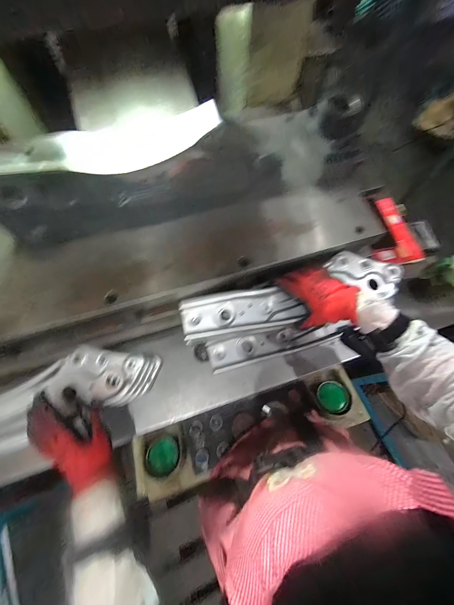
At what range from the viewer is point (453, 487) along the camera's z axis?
1.633ft

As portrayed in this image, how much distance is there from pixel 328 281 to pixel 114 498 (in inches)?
18.72

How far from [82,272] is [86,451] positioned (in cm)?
29.1

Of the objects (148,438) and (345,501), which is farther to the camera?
(148,438)

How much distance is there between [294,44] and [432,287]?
817mm

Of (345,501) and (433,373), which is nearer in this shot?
(345,501)

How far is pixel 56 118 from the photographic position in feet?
2.899

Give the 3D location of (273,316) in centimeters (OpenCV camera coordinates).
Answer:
(9.0, 2.8, 47.1)

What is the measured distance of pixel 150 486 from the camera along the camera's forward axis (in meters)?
0.510

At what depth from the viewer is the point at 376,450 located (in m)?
0.562

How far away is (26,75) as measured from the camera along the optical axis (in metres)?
0.778

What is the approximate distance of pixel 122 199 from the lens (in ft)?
1.362

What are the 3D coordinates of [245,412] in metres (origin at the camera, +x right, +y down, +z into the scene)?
(0.045, 0.262, 0.579)

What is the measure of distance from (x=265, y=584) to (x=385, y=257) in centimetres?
65.7

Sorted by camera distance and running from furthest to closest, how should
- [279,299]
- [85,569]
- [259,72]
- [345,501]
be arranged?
[259,72], [279,299], [85,569], [345,501]

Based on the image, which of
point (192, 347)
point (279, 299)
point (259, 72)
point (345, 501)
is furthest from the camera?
point (259, 72)

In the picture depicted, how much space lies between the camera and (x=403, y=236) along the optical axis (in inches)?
24.59

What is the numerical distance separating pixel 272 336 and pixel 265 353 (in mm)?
39

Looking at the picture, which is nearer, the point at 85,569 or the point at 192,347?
the point at 85,569

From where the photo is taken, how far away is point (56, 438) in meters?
0.356

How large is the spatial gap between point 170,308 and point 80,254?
188mm

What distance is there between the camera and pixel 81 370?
1.448ft

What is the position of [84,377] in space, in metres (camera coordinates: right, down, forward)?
(-0.259, 0.136, 0.440)
